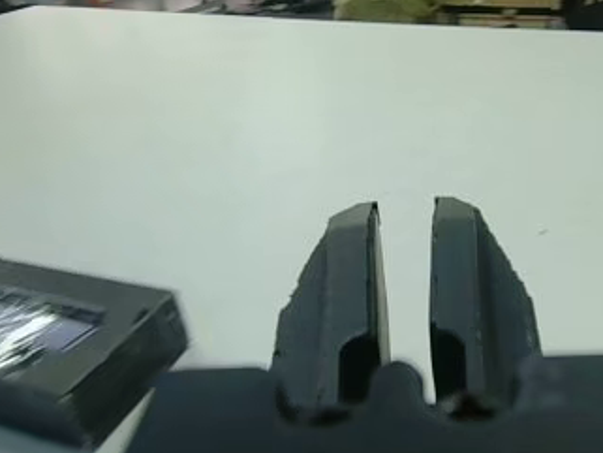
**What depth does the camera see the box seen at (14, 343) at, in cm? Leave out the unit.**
21.5

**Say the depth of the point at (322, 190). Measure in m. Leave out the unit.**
0.330

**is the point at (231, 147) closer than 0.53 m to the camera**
Yes.

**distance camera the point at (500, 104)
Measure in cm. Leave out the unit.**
42.4

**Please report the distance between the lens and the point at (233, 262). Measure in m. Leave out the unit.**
0.277

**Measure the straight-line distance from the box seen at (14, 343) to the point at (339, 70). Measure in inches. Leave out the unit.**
16.1

